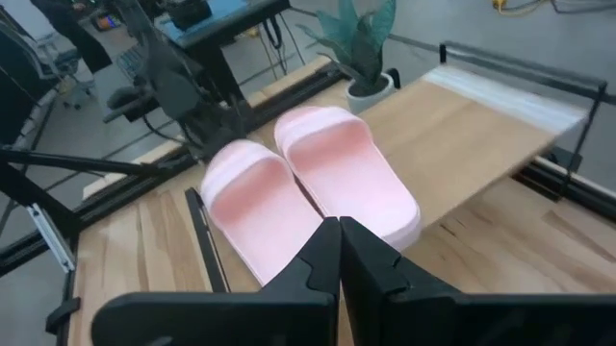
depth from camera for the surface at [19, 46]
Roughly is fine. 336 centimeters
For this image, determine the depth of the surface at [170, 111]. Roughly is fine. 50 centimeters
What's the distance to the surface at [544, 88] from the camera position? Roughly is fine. 35 centimeters
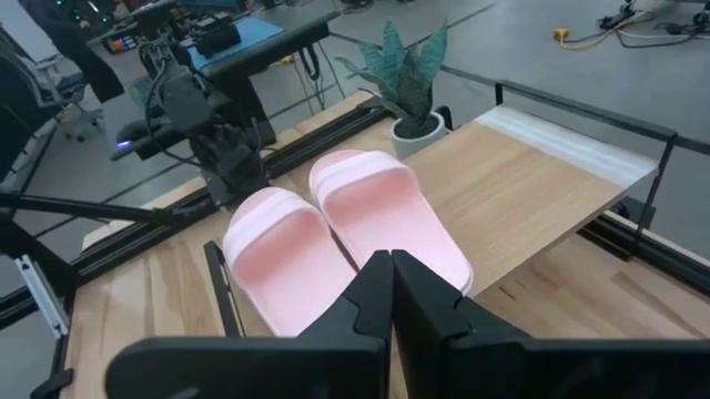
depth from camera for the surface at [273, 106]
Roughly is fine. 309 centimeters
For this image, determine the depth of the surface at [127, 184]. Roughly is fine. 279 centimeters
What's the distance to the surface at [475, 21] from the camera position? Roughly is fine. 332 centimeters
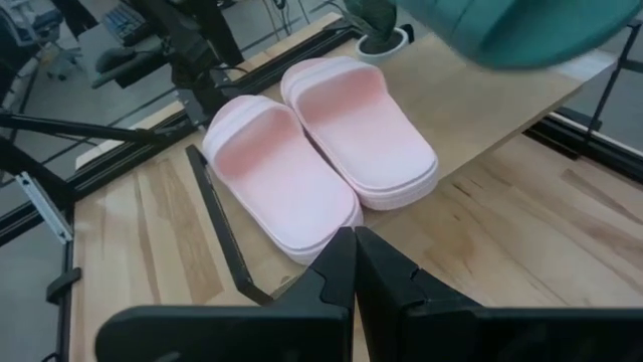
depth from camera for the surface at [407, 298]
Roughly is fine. 6 centimeters
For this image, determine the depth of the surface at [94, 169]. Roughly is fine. 70 centimeters
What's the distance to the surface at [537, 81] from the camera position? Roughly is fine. 32 centimeters
